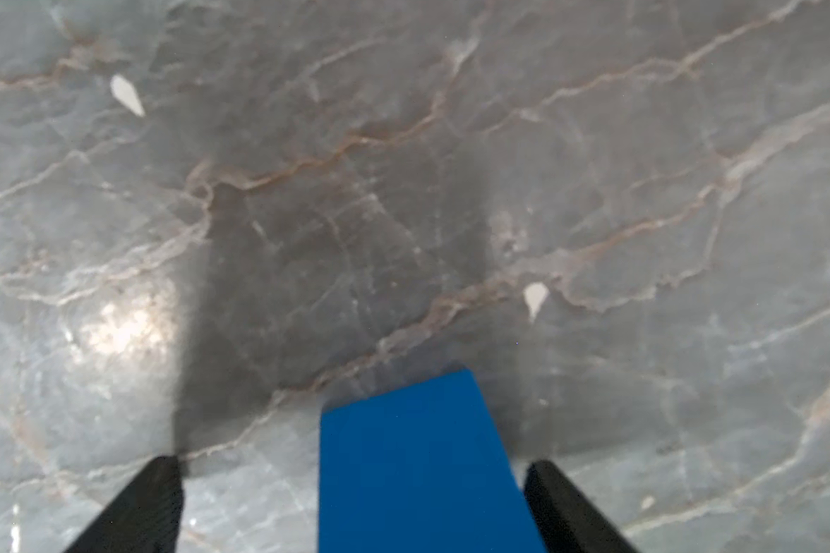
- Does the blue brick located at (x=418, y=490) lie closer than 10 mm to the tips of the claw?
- no
